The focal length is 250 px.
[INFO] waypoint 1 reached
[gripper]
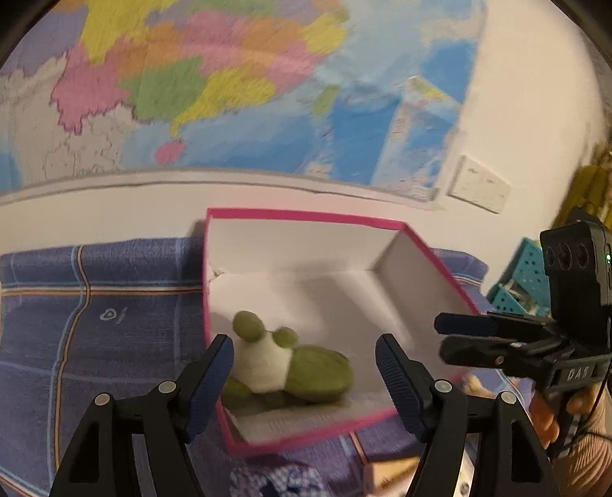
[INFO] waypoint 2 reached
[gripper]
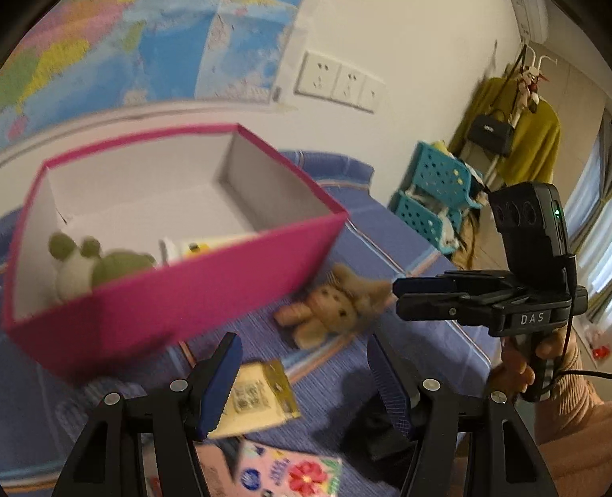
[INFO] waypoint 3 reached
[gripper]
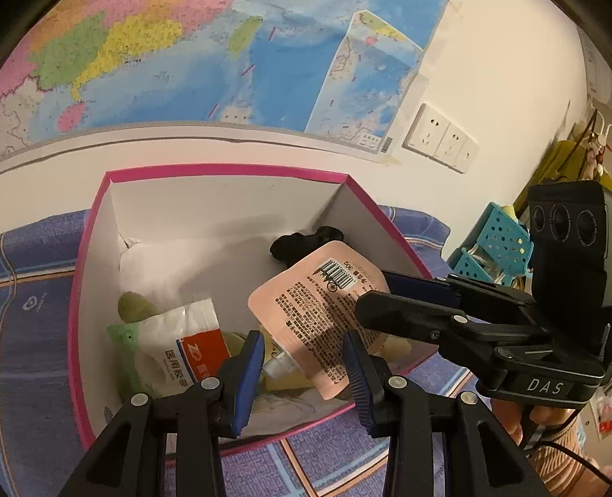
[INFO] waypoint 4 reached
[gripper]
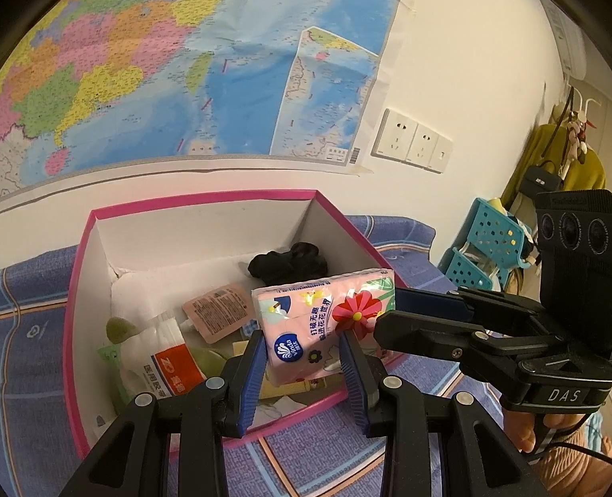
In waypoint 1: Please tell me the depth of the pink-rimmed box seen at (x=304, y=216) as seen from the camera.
0.306 metres
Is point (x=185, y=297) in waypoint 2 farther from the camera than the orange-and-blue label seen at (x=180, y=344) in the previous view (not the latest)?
yes
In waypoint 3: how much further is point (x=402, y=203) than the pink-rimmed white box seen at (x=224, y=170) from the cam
0.223 metres
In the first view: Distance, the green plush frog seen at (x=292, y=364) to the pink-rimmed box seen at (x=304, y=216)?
0.179 metres
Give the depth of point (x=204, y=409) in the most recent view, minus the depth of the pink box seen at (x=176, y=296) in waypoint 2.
-0.088 metres
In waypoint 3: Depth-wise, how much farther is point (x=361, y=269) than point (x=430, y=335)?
0.047 metres
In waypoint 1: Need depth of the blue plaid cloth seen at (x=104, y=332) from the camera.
0.204 metres
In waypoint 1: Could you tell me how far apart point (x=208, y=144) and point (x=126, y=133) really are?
0.103 metres
